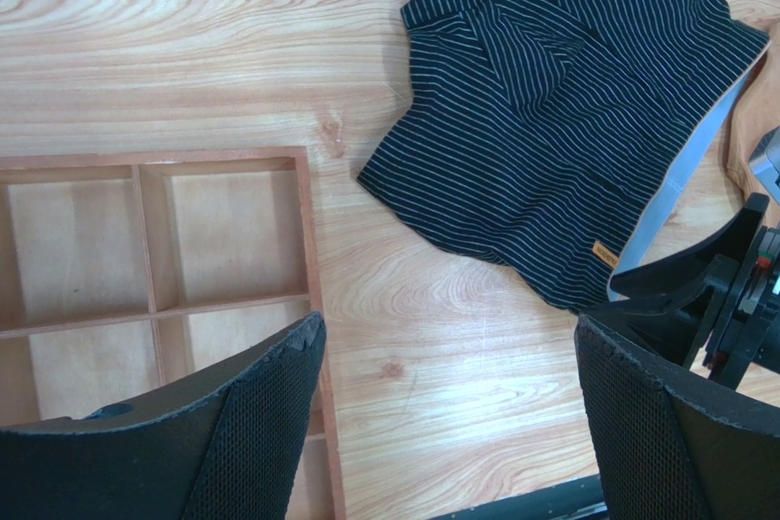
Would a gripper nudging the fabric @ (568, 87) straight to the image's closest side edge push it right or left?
right
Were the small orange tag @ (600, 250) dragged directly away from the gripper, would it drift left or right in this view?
right
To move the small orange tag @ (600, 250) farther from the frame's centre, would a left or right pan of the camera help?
left
